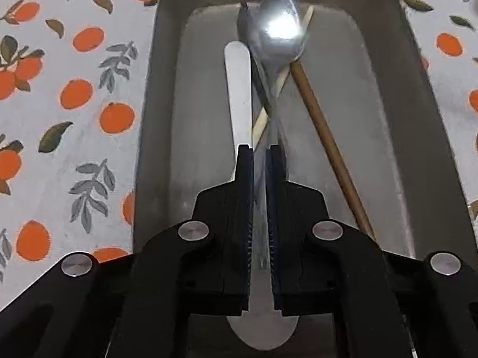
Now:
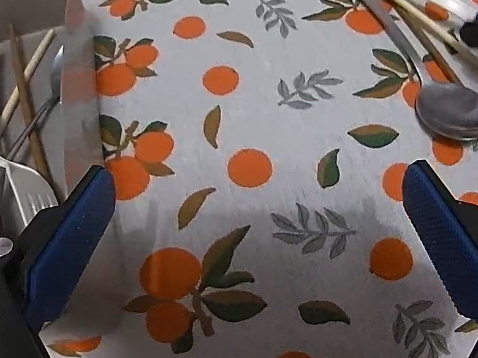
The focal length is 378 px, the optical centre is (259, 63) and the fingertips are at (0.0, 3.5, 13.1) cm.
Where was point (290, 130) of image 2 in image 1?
out of view
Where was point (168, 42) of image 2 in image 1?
[434, 54]
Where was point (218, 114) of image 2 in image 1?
out of view
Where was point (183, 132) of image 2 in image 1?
[461, 145]
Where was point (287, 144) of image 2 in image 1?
out of view
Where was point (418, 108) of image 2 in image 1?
out of view
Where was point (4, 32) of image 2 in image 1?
out of view
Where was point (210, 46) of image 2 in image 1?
[469, 68]
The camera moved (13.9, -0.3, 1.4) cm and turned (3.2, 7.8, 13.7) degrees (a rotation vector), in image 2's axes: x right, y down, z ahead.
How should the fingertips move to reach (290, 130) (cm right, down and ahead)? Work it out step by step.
Match in image 1: out of view, so can't triangulate
Depth by eye ≈ 19.2 cm
Right of the camera = (x − centre x) × depth ÷ focal length = (290 − 259) × 19.2 ÷ 378 = 1.6 cm
Down from the camera = (y − centre y) × depth ÷ focal length = (130 − 63) × 19.2 ÷ 378 = 3.4 cm
From the fingertips = (right, down, depth) − fingertips = (1.6, 3.4, 19.2) − (0.0, 3.5, 13.1) = (1.6, -0.1, 6.1) cm
Between the fingers? no
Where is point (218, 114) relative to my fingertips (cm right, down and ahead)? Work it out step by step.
Match in image 1: out of view, so can't triangulate
Depth by eye ≈ 19.9 cm
Right of the camera = (x − centre x) × depth ÷ focal length = (218 − 259) × 19.9 ÷ 378 = -2.2 cm
Down from the camera = (y − centre y) × depth ÷ focal length = (114 − 63) × 19.9 ÷ 378 = 2.7 cm
From the fingertips = (right, down, depth) − fingertips = (-2.2, 2.7, 19.9) − (0.0, 3.5, 13.1) = (-2.2, -0.8, 6.8) cm
Between the fingers? no
